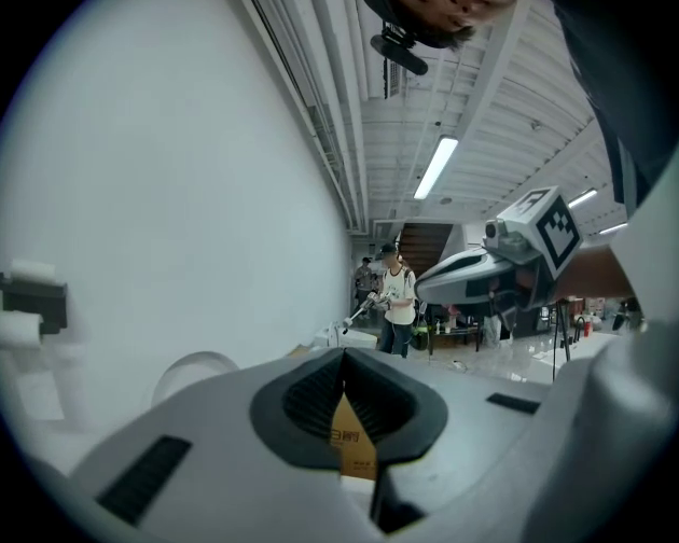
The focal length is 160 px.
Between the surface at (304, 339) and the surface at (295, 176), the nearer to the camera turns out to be the surface at (295, 176).
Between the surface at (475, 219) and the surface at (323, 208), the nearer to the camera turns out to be the surface at (323, 208).
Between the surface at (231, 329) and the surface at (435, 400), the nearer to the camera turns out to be the surface at (435, 400).
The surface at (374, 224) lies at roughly 3.5 meters from the camera.
